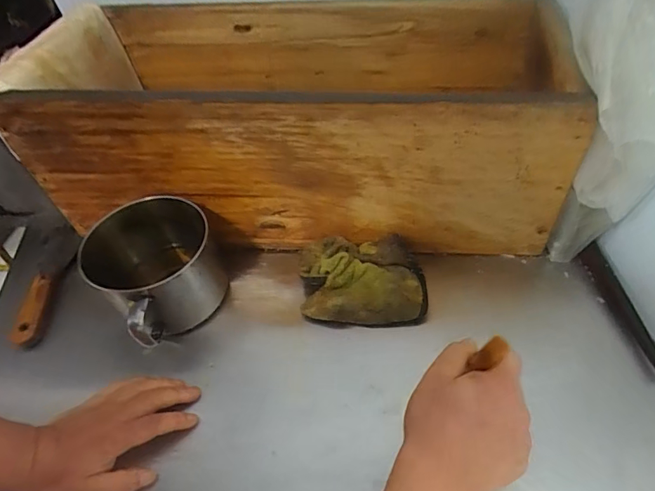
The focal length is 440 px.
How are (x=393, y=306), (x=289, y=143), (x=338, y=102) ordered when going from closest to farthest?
(x=338, y=102)
(x=289, y=143)
(x=393, y=306)

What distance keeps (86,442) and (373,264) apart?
1.152ft

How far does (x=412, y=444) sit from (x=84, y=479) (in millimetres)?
328

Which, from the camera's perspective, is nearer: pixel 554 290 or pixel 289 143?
pixel 289 143

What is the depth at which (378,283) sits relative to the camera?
0.539 meters

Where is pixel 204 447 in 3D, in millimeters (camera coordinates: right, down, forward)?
(-127, 211, 475)

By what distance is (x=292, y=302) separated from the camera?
0.700m

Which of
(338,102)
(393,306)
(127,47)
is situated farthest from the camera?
(127,47)

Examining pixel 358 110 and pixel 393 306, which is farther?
pixel 393 306

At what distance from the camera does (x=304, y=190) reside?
0.527m

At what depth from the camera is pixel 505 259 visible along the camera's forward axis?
1.889ft

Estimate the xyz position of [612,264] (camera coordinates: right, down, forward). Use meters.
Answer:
(0.352, 0.023, 0.522)

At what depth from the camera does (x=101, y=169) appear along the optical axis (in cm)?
54.3

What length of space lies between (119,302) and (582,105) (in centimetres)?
53.0

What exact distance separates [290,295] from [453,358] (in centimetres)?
38.3

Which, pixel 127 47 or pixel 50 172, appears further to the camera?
pixel 127 47

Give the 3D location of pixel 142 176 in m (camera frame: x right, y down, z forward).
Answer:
(-0.217, -0.082, 0.545)

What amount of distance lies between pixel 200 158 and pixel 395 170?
0.220 m

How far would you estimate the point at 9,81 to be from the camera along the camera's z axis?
1.621ft

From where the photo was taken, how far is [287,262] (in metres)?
0.643

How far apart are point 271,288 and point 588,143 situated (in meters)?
0.462

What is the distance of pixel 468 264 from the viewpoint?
57.9 centimetres

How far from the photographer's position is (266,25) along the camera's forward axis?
1.999 ft
